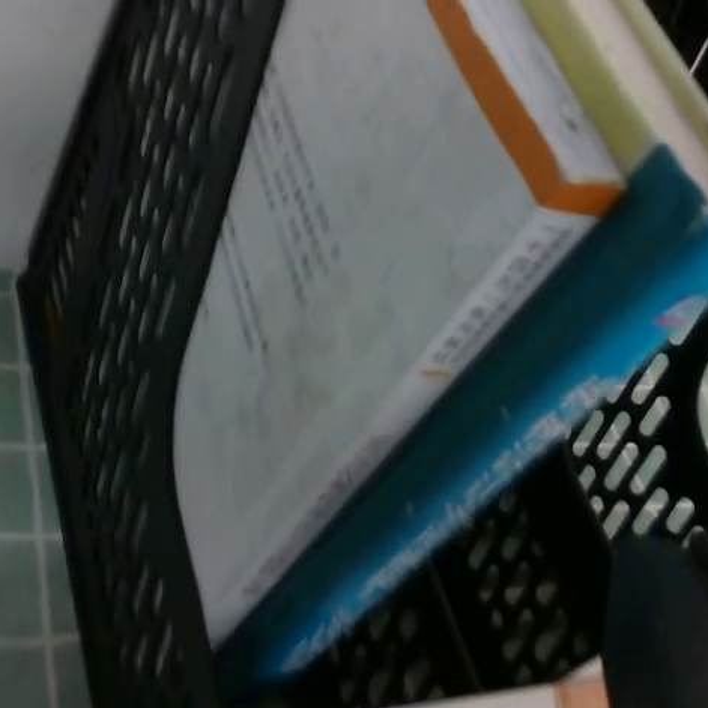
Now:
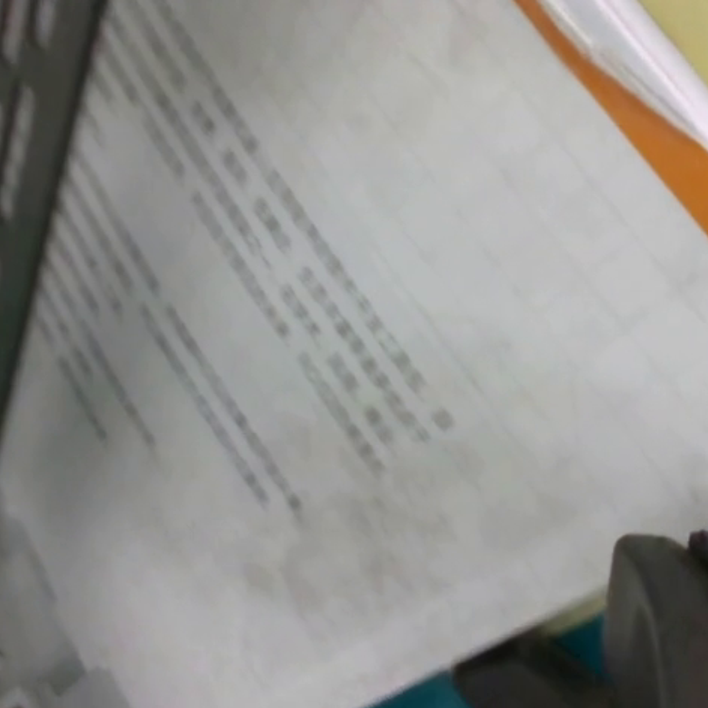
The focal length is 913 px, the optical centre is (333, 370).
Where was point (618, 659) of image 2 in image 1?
on the gripper
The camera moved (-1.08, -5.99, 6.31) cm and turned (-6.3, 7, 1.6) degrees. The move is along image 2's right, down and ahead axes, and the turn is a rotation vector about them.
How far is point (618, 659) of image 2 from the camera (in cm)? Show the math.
Same point in image 1: it moves with the camera, so can't triangulate
Depth by eye ≈ 11.2 cm
